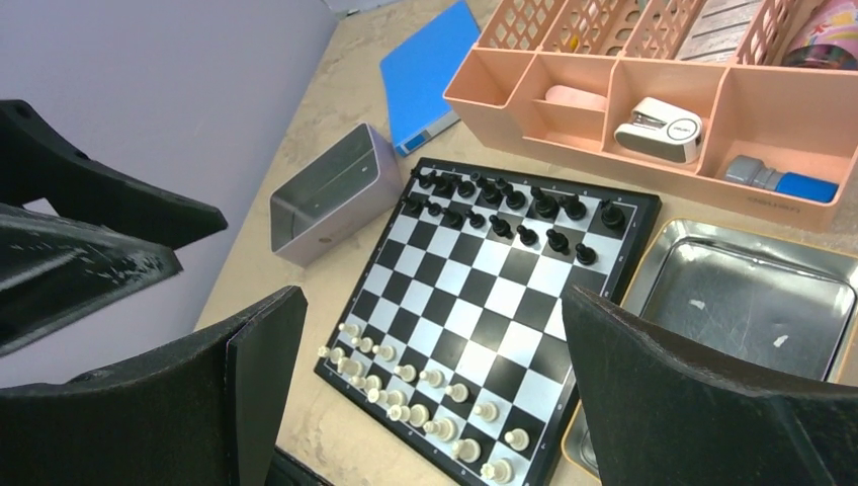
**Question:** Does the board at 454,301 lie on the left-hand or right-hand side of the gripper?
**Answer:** Looks like right.

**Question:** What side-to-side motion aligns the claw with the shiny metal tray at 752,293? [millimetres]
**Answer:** 226 millimetres to the right to line up with the shiny metal tray at 752,293.

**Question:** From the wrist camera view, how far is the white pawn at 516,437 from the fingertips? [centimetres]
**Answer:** My estimate: 24 centimetres.

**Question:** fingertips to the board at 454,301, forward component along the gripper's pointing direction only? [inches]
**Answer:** About 6 inches, forward only.

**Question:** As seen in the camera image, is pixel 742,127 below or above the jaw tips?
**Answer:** Pixel 742,127 appears above the jaw tips in the camera image.

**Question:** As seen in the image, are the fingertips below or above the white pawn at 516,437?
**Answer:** In the image, the fingertips are above the white pawn at 516,437.

